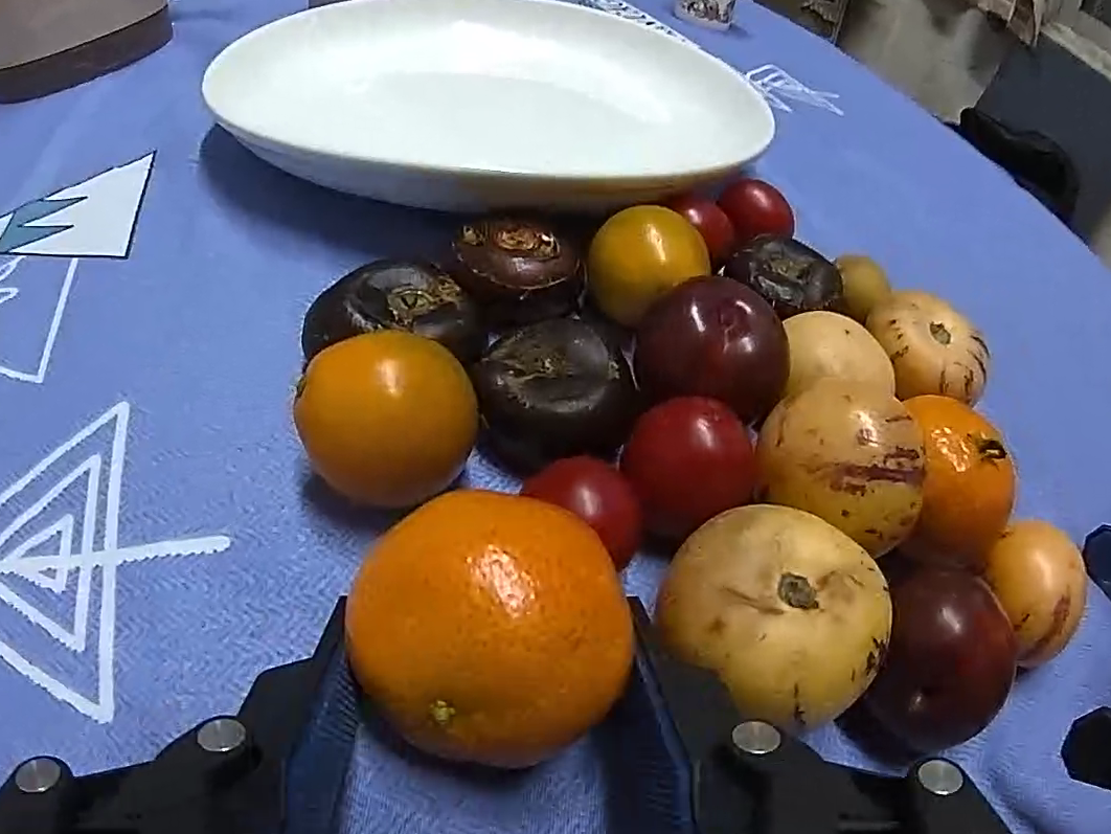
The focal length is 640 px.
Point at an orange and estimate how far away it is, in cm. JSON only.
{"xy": [490, 629], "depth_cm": 8.7}
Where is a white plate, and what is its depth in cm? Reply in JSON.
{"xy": [490, 100], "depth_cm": 28.0}
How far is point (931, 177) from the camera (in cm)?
32.4
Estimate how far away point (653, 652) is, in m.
0.098
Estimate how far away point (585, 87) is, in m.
0.302
